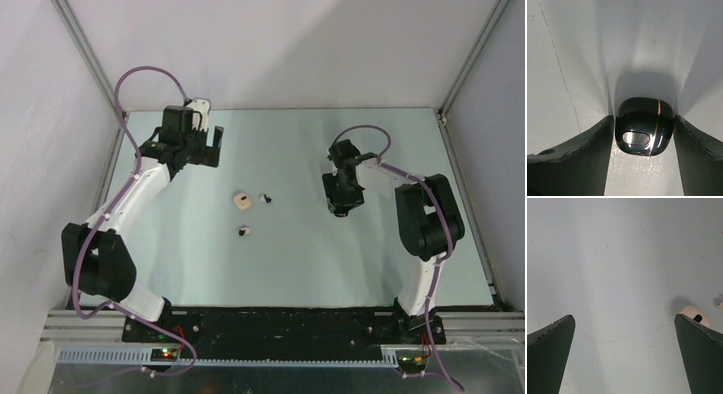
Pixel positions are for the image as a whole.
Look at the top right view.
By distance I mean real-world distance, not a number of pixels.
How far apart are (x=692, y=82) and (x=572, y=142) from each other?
9.1cm

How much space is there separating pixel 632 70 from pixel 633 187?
154 mm

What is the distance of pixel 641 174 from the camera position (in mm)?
195

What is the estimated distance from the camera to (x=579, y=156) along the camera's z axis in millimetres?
73

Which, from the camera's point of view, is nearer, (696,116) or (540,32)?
(540,32)

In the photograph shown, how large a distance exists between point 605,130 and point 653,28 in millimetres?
72

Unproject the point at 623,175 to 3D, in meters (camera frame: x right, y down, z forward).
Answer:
(-0.002, 0.087, 0.199)

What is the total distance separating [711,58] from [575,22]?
0.09 m

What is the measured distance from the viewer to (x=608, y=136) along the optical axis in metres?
0.13

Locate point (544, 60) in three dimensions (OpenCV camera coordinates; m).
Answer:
(-0.056, -0.026, 0.129)

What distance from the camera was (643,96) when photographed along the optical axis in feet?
0.45

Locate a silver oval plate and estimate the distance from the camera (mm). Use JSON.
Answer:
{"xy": [636, 138], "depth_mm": 128}

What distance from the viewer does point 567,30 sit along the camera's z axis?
116mm

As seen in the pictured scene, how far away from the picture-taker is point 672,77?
0.413 feet

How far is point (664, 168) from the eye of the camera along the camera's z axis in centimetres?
18.6

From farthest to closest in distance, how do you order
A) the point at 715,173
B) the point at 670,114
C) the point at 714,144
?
the point at 670,114 → the point at 714,144 → the point at 715,173

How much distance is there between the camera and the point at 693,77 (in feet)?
0.41

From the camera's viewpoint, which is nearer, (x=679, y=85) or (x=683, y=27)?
(x=683, y=27)
